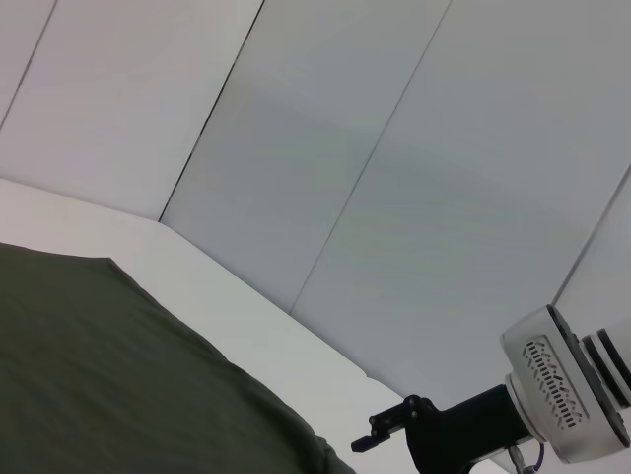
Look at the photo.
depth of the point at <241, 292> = 102.0 centimetres
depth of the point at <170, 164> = 118.1 centimetres
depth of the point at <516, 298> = 85.7 centimetres
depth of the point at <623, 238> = 80.0 centimetres
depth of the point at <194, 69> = 112.7 centimetres
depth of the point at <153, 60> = 105.4 centimetres
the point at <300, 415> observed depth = 66.9 centimetres
